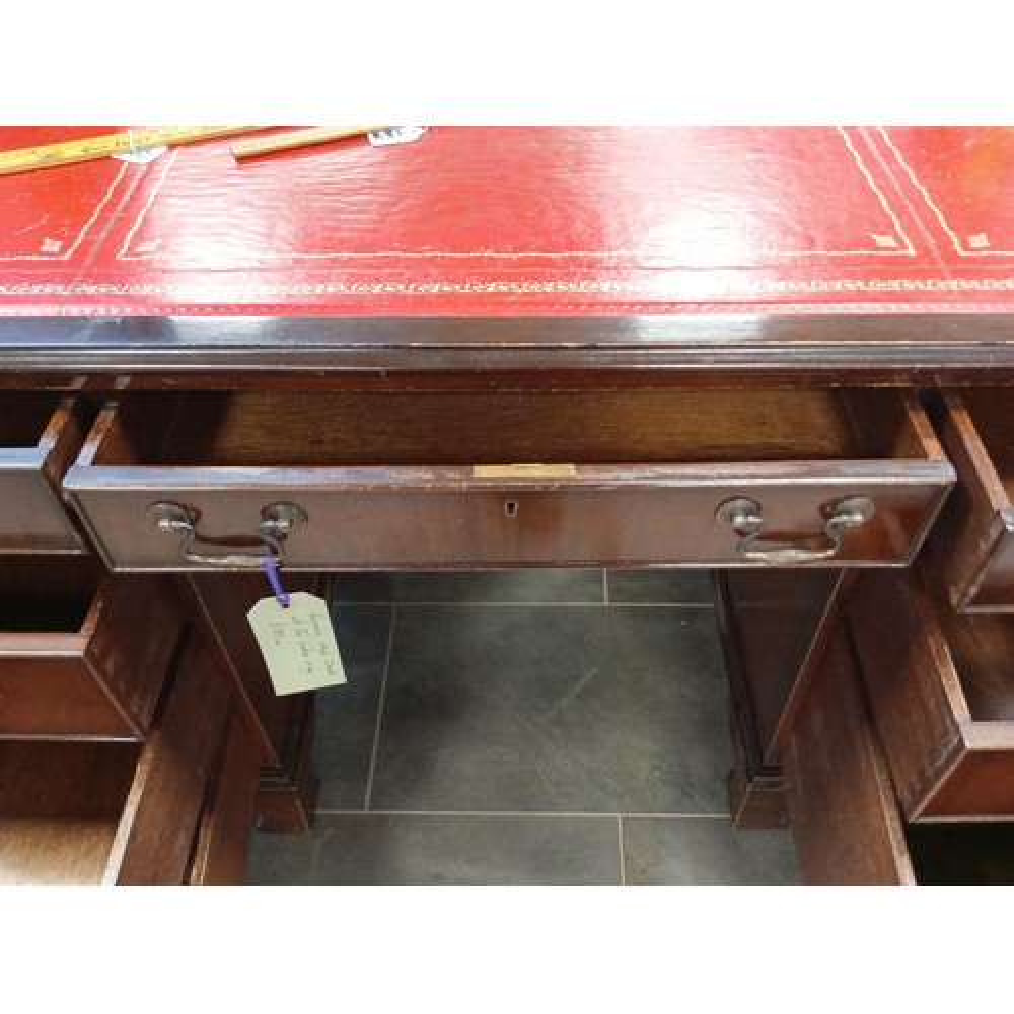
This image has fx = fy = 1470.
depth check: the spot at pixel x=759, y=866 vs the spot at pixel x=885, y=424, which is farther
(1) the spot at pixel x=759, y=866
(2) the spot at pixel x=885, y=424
1
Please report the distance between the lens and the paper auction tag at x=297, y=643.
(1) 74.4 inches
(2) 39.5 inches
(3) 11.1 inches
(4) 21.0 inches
2
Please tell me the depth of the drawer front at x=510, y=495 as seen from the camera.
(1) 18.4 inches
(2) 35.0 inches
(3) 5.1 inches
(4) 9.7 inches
2
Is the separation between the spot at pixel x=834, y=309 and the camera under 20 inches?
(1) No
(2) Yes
1
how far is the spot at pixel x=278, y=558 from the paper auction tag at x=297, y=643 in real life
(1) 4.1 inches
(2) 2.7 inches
1
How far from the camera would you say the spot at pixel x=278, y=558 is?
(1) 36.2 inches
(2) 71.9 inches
1
